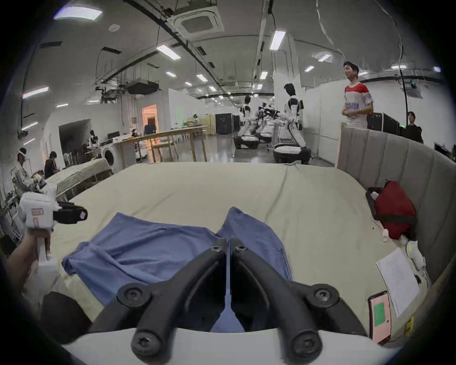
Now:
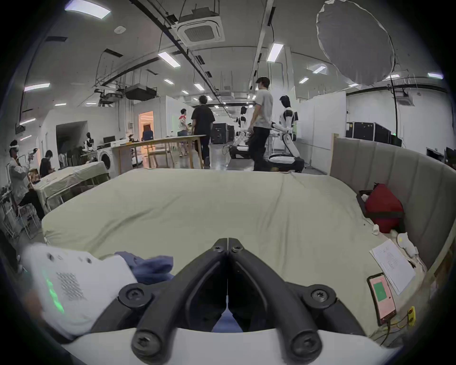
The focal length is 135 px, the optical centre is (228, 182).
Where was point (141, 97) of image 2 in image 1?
[144, 91]
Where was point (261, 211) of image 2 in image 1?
[259, 209]
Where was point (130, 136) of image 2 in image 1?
[133, 131]
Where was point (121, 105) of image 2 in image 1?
[124, 101]
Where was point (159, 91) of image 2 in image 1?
[161, 84]
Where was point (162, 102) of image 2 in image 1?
[165, 95]
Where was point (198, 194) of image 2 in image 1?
[194, 190]
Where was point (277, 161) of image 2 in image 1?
[283, 151]
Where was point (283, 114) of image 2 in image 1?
[288, 103]
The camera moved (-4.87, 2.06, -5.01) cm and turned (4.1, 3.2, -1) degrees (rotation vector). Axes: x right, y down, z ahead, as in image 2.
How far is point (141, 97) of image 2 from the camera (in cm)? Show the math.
Same point in image 1: (144, 91)
Lens distortion: too large to triangulate
Depth by eye ≈ 520.6 cm
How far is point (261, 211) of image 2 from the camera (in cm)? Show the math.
Same point in image 1: (259, 209)
Lens distortion: small
Without the rotation = (259, 209) rotated by (-4.1, -3.2, 1) degrees = (251, 219)
Parallax in x = 251 - 261 = -10 px
Pixels from centre = 251 - 228 = 23 px
Depth = (focal length · move right - pixels from centre · move ahead) / parallax = (135 · (-4.87) - 23 · (-5.01)) / (-10) = (-657.45 - (-115.23)) / (-10) = -542.22 / (-10) = 54.2 cm
